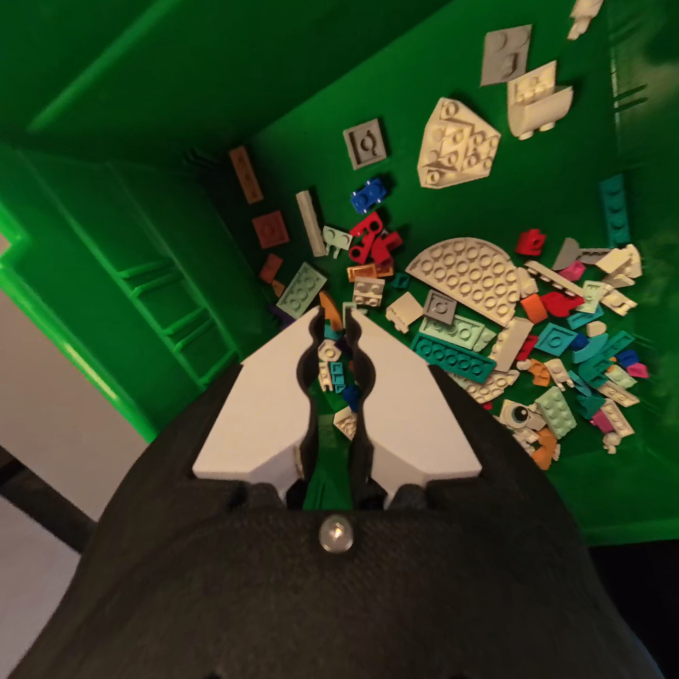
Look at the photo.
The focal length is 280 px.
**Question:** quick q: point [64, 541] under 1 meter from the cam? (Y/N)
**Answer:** N

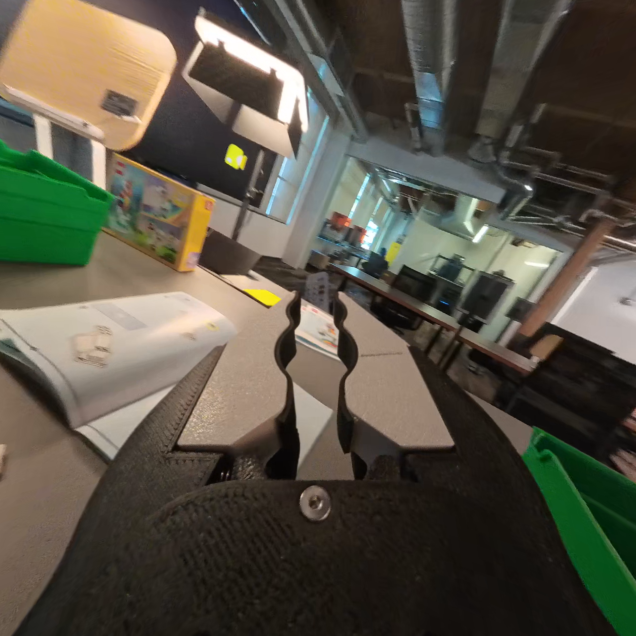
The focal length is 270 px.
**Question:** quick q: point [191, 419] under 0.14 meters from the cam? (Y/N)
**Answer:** Y

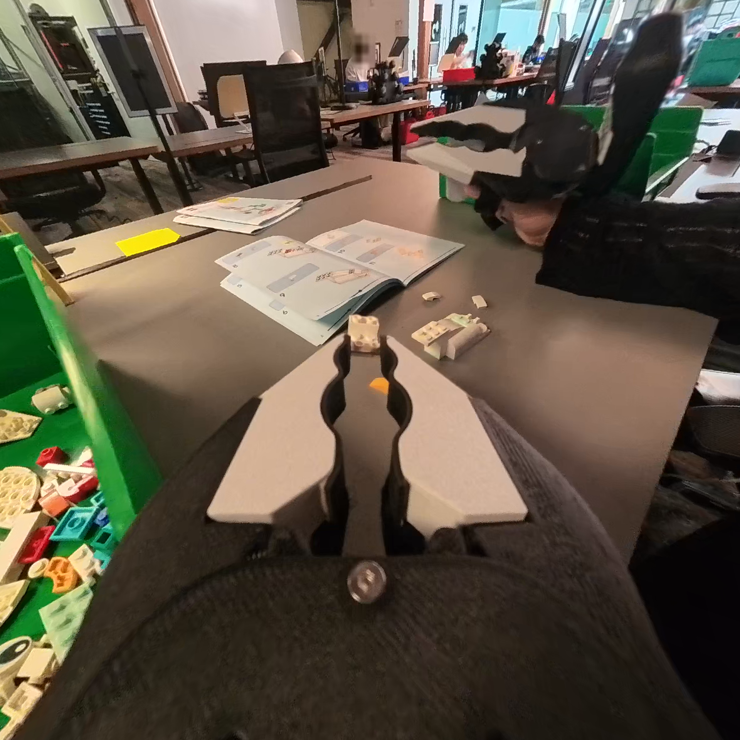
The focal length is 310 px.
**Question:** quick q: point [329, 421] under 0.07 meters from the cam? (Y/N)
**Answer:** N

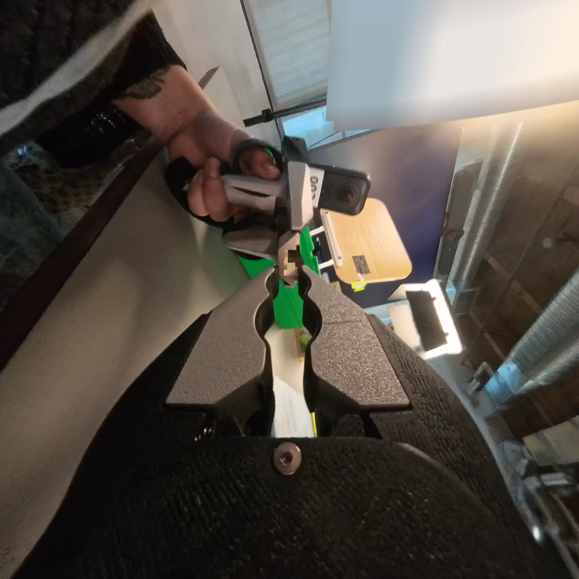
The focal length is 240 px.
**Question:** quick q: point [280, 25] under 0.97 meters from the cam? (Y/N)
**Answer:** N

